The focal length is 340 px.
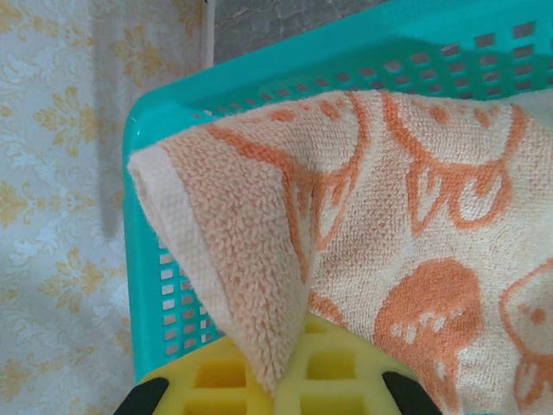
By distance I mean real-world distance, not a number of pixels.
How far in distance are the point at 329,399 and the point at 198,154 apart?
5.4 centimetres

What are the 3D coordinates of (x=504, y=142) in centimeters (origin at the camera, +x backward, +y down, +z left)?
(-9.4, -1.8, -6.5)

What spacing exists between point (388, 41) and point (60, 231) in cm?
29.0

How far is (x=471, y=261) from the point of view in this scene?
0.334 ft

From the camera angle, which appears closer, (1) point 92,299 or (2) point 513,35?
(2) point 513,35

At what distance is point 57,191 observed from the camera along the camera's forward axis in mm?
283

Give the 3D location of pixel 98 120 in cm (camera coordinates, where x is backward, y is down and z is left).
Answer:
(-30.6, -7.9, 15.7)

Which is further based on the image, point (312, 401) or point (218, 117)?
point (218, 117)

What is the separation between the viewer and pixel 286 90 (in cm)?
16.2

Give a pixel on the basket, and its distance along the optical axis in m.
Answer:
[143, 260], 0.218 m

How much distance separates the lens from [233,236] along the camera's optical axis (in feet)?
0.22

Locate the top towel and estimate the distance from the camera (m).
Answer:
(415, 241), 0.099 m

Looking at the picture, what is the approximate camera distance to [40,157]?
0.888 ft

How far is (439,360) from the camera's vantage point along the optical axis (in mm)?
107

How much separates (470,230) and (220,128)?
3.04 inches

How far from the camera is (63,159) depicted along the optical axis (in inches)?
11.20

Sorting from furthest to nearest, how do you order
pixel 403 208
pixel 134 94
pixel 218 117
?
pixel 134 94 > pixel 218 117 > pixel 403 208

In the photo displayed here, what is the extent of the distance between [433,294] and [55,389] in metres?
0.34

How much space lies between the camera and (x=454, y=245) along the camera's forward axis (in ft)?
0.33
